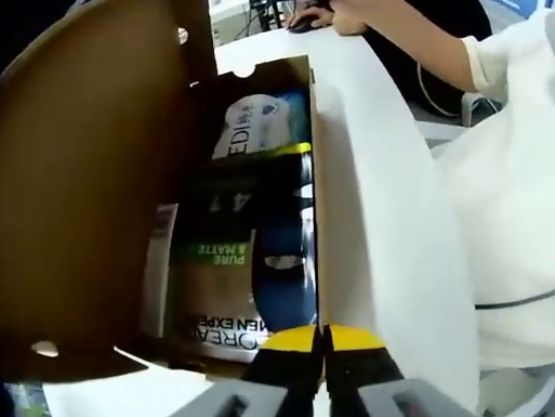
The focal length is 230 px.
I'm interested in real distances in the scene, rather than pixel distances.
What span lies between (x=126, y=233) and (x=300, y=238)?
0.14 m

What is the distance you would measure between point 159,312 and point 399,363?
200mm

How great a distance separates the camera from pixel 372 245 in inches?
7.60

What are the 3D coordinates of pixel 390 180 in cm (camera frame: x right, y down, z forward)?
(11.7, -3.1, 21.8)

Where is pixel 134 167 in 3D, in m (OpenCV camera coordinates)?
(-0.129, -0.038, 0.173)

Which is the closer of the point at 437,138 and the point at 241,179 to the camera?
the point at 241,179

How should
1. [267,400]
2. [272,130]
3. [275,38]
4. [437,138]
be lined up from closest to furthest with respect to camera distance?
1. [267,400]
2. [272,130]
3. [437,138]
4. [275,38]

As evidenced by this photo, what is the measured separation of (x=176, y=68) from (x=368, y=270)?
30.2 cm

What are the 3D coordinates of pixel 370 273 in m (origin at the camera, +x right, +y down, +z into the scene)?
(0.081, 0.057, 0.182)

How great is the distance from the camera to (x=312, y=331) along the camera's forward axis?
9.5cm

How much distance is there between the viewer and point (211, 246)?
0.531ft

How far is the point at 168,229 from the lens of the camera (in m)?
0.18

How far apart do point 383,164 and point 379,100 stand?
0.12 meters

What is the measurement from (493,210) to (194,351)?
0.28 meters

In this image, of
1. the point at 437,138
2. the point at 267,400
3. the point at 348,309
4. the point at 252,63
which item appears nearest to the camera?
the point at 267,400

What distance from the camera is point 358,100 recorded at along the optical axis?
0.29 metres

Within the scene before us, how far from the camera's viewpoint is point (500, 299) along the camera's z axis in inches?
4.56

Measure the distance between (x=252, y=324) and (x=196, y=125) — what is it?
9.31 inches

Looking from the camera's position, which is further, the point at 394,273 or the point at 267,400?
the point at 394,273

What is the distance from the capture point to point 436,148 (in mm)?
252

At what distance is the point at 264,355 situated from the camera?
0.08m

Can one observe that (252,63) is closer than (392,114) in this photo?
No

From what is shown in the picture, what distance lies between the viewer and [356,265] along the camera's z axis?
189 mm
